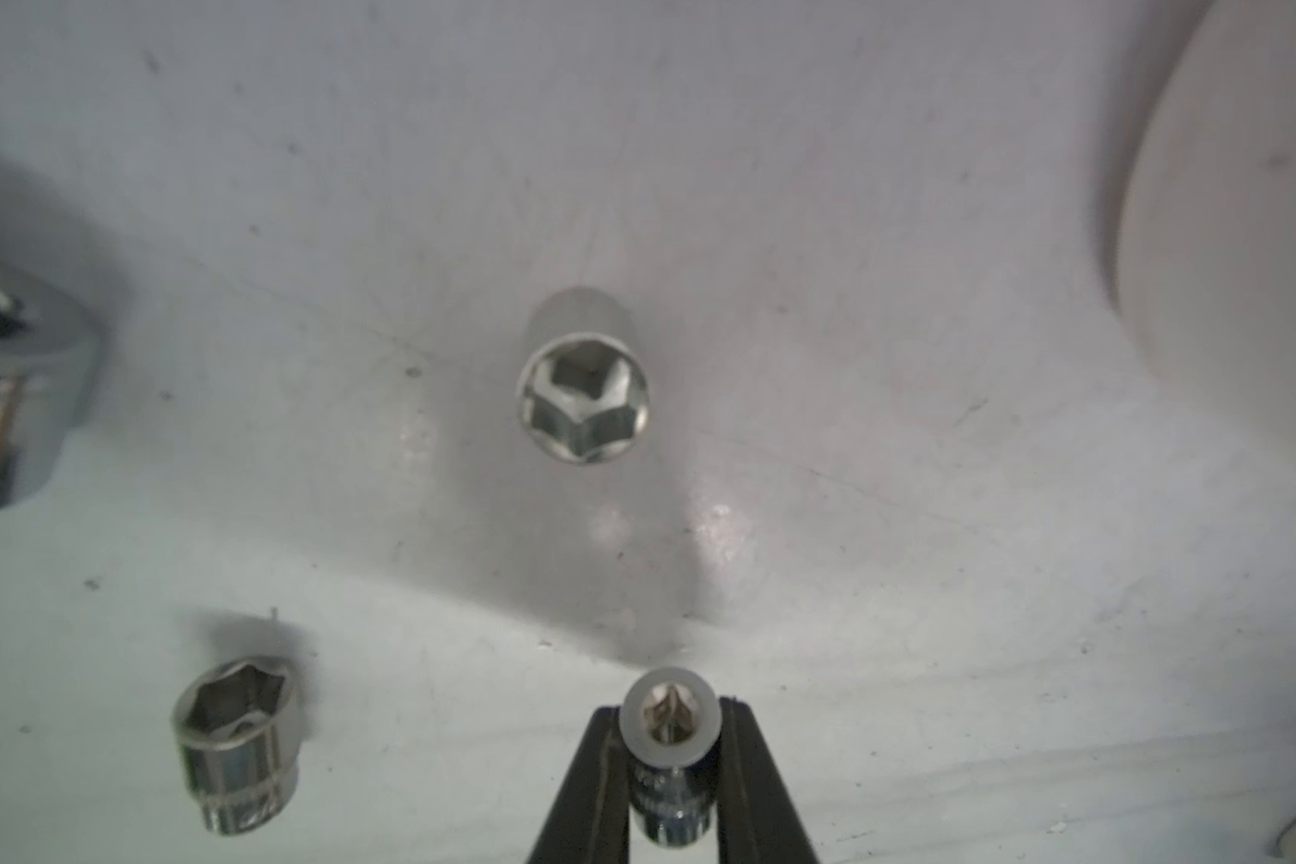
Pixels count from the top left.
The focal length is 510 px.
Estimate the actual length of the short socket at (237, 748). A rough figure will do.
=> ~1 inch
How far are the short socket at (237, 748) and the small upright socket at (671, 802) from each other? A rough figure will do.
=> ~3 inches
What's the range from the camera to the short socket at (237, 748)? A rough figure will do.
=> ~3 inches
